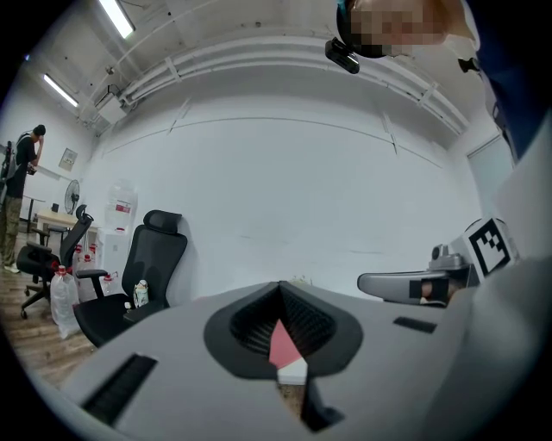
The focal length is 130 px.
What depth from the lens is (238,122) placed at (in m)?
1.054

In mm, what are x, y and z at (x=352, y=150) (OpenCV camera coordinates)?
(666, -623, 966)

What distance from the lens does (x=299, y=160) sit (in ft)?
3.115

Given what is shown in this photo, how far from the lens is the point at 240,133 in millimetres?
1024

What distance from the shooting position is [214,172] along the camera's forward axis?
0.948 m

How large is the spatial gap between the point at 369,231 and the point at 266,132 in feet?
3.824

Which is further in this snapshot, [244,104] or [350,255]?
[244,104]

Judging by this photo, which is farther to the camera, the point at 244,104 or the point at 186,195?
the point at 244,104

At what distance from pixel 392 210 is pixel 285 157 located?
38.12 inches

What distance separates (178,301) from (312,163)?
1.484 metres

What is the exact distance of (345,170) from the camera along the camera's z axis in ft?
3.042

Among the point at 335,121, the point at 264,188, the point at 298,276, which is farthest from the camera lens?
the point at 335,121

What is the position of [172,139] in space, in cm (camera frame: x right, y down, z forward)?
(-113.3, -89.9, 106.0)

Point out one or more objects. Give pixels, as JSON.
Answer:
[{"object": "mat", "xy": [284, 347]}]

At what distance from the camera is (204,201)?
2.957ft

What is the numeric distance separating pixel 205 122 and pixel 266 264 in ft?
4.955

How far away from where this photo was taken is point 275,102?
111.0cm

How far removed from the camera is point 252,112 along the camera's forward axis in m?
1.079
